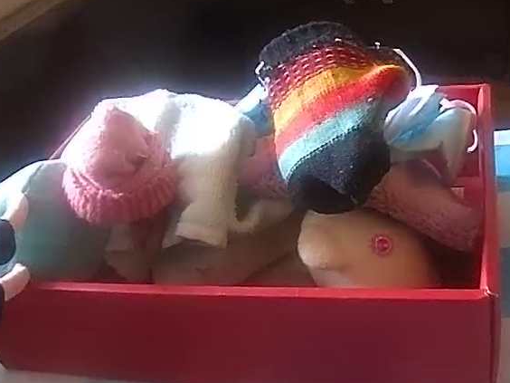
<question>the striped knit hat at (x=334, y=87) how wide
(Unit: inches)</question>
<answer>2.2</answer>
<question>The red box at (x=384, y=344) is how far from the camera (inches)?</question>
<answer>11.2</answer>
